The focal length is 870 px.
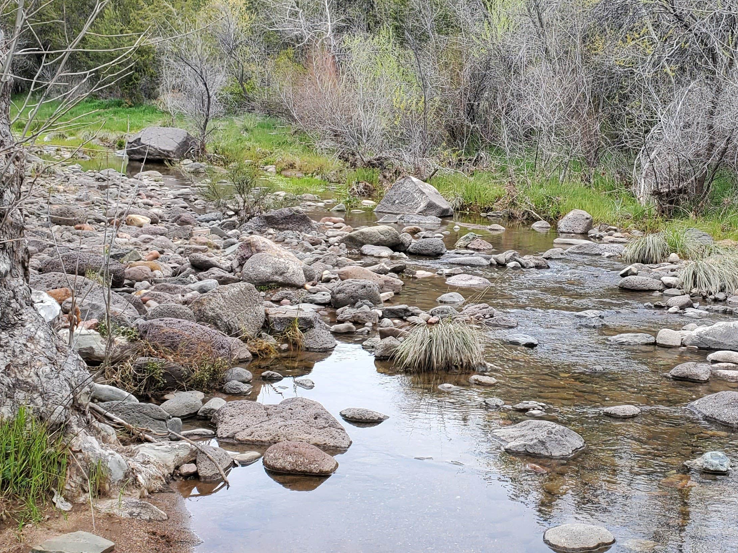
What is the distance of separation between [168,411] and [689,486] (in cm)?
317

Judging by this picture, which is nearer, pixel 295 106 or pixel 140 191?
pixel 140 191

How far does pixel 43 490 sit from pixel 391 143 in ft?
56.3

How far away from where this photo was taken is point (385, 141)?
66.6 ft

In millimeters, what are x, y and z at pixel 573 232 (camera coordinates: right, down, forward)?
(3575, -776, 14959)

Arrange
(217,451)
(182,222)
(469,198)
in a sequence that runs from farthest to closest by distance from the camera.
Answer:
(469,198) > (182,222) > (217,451)

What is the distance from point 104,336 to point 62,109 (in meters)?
2.99

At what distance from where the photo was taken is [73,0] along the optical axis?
111 ft

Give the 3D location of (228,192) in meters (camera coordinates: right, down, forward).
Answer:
(-2.33, -1.40, 15.04)

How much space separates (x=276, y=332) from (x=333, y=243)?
5187 millimetres

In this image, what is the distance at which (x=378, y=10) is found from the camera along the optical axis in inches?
1120

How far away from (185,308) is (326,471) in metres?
2.96

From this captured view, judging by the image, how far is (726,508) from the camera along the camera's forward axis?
427 centimetres

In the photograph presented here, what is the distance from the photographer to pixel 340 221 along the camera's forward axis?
48.8 ft

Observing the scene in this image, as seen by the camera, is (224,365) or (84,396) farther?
(224,365)

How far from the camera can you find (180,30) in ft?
87.7

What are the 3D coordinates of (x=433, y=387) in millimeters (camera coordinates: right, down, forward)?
(485, 829, 6497)

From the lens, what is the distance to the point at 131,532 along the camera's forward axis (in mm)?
3840

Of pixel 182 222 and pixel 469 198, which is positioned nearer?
pixel 182 222

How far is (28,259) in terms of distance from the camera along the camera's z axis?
14.6ft

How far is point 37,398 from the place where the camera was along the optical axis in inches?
154

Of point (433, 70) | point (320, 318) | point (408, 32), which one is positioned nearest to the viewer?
point (320, 318)

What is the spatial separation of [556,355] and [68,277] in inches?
151
